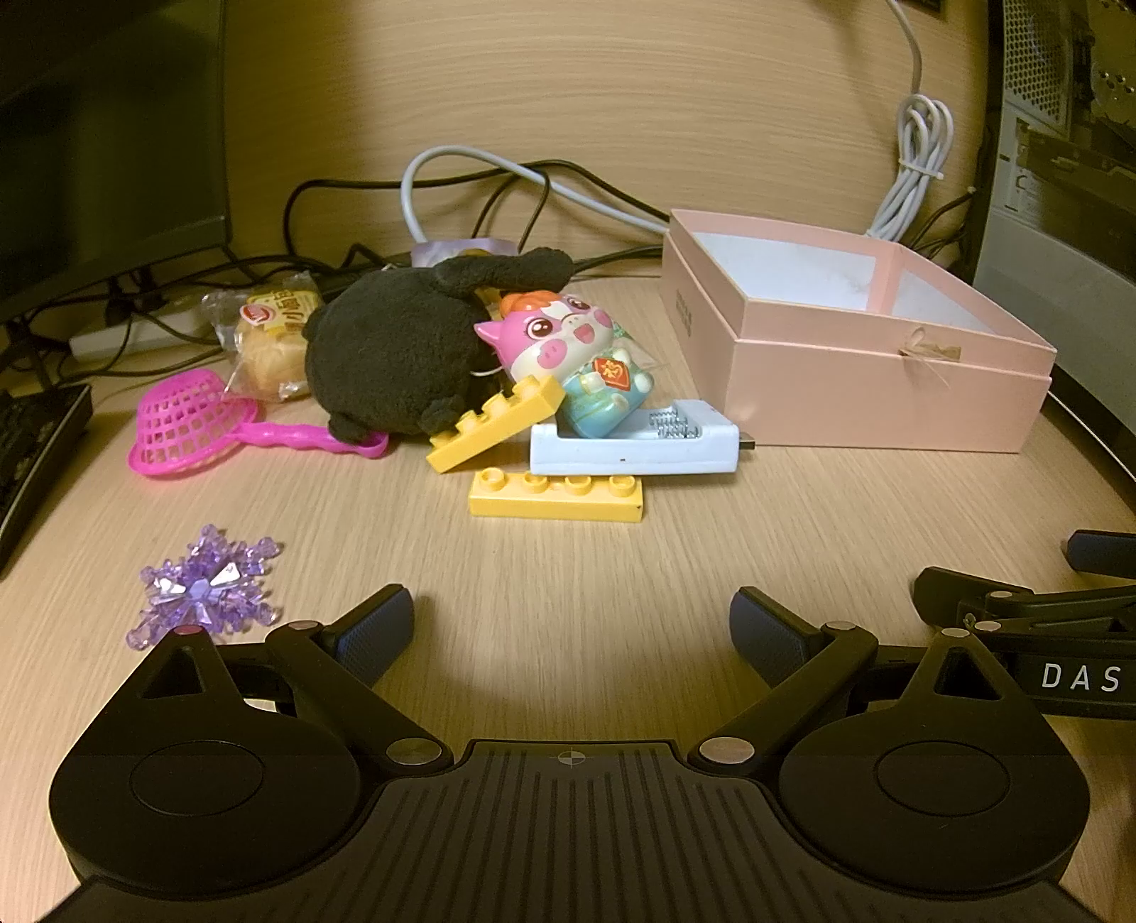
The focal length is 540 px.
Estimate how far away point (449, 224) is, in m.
0.376
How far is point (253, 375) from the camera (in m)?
0.243
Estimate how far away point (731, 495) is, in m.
0.207
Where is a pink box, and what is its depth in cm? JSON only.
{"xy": [794, 321], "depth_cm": 19.8}
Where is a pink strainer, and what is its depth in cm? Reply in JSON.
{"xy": [187, 418], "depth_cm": 21.1}
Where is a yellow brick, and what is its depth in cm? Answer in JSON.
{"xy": [526, 495], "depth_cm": 19.1}
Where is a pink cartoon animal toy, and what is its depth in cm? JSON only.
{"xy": [546, 334], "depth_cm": 18.2}
